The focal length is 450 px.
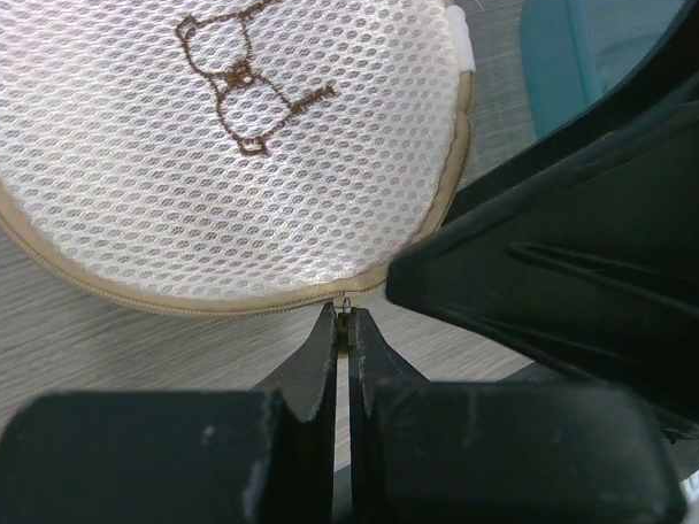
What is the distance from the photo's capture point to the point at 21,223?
13.7cm

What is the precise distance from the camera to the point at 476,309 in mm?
112

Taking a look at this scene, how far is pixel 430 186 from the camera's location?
0.153 meters

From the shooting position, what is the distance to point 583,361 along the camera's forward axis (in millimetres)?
101

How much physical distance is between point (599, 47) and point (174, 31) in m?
0.308

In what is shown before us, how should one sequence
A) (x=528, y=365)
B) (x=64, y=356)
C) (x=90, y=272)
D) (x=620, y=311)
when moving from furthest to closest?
(x=528, y=365) > (x=64, y=356) > (x=90, y=272) > (x=620, y=311)

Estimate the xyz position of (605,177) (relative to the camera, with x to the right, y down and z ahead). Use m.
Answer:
(0.051, -0.017, 0.088)

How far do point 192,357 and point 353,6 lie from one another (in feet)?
0.580

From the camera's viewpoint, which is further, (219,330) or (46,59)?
(219,330)

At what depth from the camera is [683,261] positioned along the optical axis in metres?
0.088

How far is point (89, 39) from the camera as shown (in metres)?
0.147

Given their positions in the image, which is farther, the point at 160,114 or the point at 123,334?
the point at 123,334

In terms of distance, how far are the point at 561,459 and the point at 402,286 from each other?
8.8 centimetres

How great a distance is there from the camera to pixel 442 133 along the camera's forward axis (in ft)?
0.508

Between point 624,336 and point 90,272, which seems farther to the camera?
point 90,272

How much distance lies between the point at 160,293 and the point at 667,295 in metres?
0.132

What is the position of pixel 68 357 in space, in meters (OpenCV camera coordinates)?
(-0.132, 0.045, 0.212)

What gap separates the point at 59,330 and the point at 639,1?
0.445 metres

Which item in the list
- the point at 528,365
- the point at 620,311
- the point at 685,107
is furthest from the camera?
the point at 528,365

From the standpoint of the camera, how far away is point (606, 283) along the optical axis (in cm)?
9.3

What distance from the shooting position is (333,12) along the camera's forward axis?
15.8cm

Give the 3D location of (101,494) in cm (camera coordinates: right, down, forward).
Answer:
(-1.6, 1.5, 2.9)

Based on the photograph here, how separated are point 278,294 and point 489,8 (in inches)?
10.26
